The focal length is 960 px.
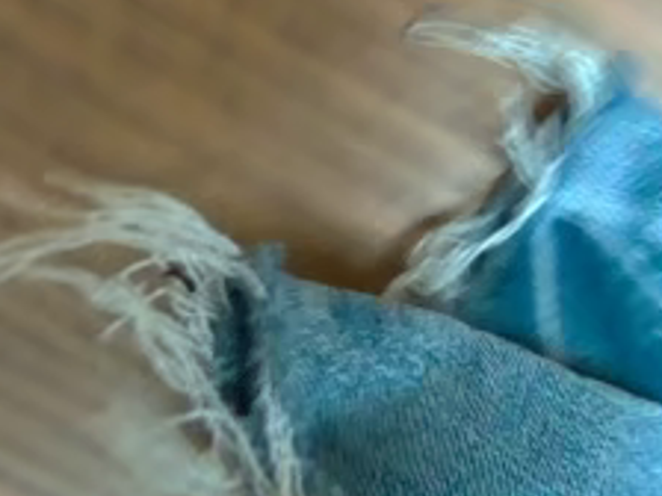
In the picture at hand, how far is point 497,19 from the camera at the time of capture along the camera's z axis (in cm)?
11.8

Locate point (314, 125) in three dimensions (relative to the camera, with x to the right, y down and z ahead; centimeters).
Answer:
(-0.2, -1.5, 12.1)

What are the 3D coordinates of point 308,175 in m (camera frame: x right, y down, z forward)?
(-0.003, -0.009, 0.121)

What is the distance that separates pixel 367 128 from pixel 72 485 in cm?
6.1

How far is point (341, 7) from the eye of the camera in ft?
0.389

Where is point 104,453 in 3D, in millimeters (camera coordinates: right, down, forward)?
(-30, 27, 127)

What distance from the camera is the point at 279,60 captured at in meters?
0.120

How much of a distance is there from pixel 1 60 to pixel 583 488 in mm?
91

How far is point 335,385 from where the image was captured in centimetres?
12.2

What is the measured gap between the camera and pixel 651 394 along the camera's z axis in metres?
0.123

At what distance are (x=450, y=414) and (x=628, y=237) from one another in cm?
3.2

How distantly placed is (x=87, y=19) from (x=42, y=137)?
0.015 metres

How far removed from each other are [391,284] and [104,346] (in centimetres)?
3.8

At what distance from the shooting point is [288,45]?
11.9 centimetres

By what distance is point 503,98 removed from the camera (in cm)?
12.0

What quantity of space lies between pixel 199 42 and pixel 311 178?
21mm

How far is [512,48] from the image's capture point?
0.119m

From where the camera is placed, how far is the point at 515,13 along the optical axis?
0.118 meters
